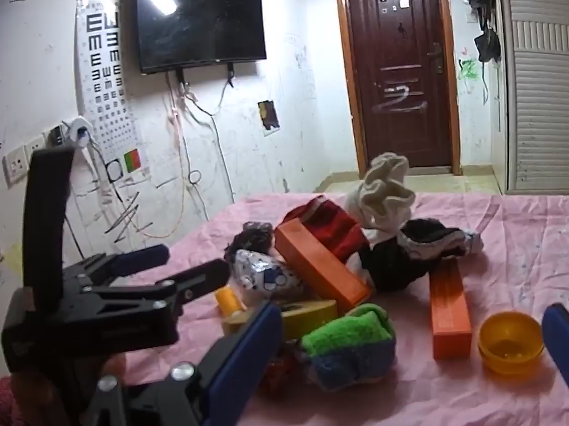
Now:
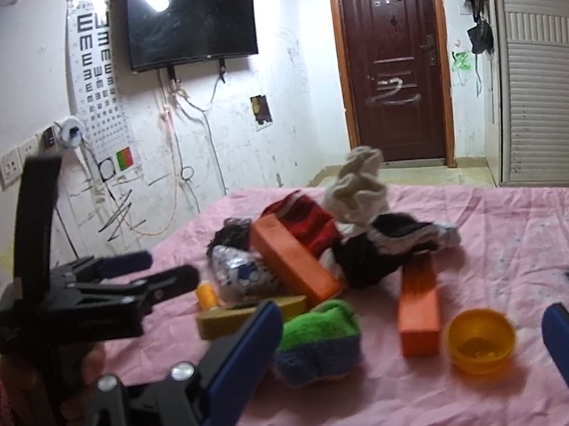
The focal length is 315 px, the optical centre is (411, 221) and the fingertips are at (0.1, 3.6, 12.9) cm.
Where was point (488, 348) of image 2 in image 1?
[517, 350]
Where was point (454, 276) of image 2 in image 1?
[478, 281]
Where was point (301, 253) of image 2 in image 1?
[328, 258]
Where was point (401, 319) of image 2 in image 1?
[434, 322]
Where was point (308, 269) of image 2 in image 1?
[336, 274]
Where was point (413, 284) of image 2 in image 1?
[442, 288]
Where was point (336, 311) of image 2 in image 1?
[371, 315]
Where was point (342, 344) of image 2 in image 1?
[378, 348]
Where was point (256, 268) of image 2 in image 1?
[282, 272]
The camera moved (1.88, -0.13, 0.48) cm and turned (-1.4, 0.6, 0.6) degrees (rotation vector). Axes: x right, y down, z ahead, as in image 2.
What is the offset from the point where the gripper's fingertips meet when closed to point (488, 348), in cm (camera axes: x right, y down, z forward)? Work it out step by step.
Match in image 1: (517, 350)
Lens distortion: too large to triangulate
Depth ≈ 18.1 cm
Right of the camera ≈ 4.8 cm
Down from the camera ≈ 8.0 cm
Offset = (right, down, depth) - fingertips = (4.8, 8.0, 18.1) - (0.1, 3.6, 12.9) = (4.7, 4.4, 5.2) cm
Would closing now pinch that exact spot? no
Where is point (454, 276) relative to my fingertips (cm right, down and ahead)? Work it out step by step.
Match in image 1: (478, 281)
Lens distortion: too large to triangulate
Depth ≈ 24.7 cm
Right of the camera ≈ 3.5 cm
Down from the camera ≈ 4.4 cm
Offset = (right, down, depth) - fingertips = (3.5, 4.4, 24.7) - (0.1, 3.6, 12.9) = (3.4, 0.8, 11.8) cm
Would closing now pinch that exact spot? no
